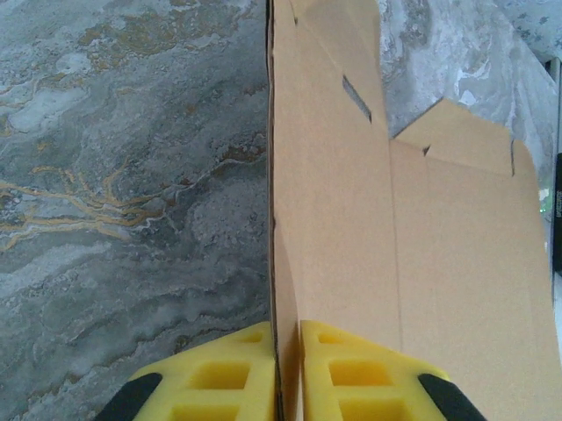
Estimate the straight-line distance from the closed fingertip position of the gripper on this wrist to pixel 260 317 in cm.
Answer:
12.7

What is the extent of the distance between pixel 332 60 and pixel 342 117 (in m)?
0.047

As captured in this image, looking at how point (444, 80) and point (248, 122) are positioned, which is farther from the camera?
point (444, 80)

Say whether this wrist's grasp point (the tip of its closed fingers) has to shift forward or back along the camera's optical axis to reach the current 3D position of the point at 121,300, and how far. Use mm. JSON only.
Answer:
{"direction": "forward", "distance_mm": 84}

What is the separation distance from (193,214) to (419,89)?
279 millimetres

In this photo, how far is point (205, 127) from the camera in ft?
0.729

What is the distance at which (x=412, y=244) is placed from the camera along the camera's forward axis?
0.283 m

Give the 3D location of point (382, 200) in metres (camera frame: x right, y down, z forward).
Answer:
(0.077, -0.008, 0.272)

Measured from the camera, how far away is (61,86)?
0.183 meters

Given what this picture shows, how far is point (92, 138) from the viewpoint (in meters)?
0.186

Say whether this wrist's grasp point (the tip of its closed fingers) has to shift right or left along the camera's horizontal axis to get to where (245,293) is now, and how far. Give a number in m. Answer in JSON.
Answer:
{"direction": "left", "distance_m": 0.026}

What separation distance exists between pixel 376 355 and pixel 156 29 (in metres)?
0.231

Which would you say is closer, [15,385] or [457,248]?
[15,385]

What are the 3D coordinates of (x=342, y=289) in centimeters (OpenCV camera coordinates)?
(3.8, 5.1, 22.5)

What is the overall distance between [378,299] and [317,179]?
98 mm

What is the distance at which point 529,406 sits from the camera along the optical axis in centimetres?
33.0

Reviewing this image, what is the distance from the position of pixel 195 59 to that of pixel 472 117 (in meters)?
0.321

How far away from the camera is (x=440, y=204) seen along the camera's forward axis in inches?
12.42

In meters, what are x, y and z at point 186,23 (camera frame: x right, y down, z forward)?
(-0.067, -0.127, 0.231)

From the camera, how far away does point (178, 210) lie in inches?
7.96

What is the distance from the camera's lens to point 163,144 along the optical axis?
8.09 inches

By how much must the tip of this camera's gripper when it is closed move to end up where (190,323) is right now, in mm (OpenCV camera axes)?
(-55, 28, 99)

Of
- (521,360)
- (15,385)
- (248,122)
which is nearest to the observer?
(15,385)

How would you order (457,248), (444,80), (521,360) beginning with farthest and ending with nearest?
(444,80), (521,360), (457,248)

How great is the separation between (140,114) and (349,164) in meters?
0.145

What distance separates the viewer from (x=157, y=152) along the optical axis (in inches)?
7.98

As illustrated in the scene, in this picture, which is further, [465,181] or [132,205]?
[465,181]
